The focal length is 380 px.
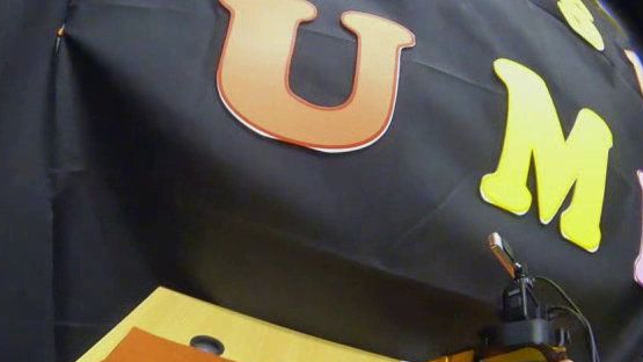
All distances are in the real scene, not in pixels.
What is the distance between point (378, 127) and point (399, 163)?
64 mm

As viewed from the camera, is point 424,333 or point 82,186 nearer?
point 82,186

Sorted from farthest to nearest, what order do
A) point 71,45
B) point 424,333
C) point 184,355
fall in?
point 424,333, point 71,45, point 184,355

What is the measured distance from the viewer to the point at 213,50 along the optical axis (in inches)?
20.70

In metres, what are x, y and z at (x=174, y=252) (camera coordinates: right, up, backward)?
(-0.244, -0.134, -0.570)

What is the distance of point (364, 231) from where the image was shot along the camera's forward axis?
55.6 cm

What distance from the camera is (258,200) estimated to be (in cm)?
54.3

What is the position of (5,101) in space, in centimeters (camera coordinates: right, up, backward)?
(-42.6, 16.5, -38.5)

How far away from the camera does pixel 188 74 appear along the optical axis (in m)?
0.521

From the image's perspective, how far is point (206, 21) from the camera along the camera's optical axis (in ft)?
1.723

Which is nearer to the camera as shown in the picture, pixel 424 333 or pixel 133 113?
pixel 133 113

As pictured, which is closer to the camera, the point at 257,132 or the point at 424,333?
the point at 257,132

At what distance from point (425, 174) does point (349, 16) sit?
0.292 metres

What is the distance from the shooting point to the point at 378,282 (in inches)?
22.38

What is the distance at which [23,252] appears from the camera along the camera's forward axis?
0.425 meters

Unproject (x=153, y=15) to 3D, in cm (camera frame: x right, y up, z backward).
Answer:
(-22.9, 32.0, -51.3)

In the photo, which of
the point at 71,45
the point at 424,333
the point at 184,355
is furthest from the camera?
the point at 424,333

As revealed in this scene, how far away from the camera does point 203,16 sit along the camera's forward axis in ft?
1.723

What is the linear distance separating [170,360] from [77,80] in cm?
51.5

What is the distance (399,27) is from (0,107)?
62.9cm

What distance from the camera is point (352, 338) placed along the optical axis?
0.605 m

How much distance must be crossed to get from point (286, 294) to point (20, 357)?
0.501m

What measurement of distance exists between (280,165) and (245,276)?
215 millimetres
